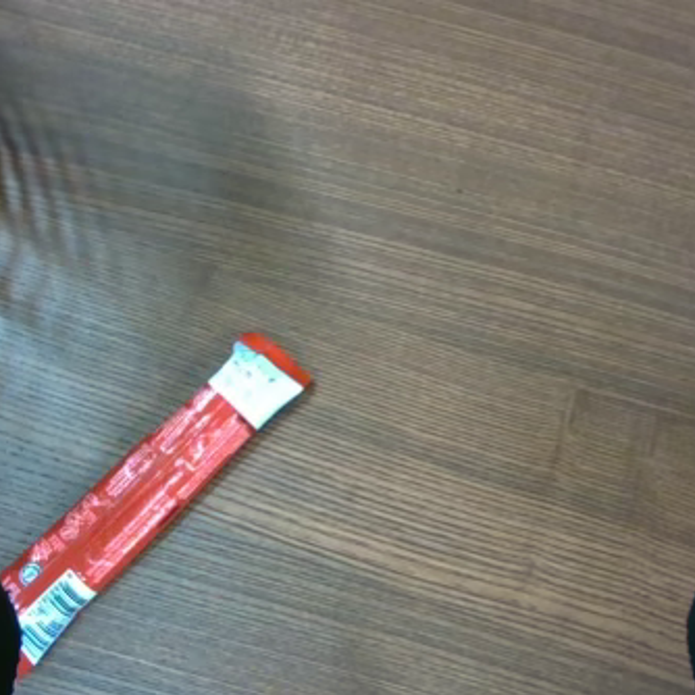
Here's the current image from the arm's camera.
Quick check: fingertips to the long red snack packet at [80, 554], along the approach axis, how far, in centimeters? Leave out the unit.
12.1
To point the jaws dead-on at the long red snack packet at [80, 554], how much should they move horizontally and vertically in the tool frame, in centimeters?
left: 10.1, then down: 9.4
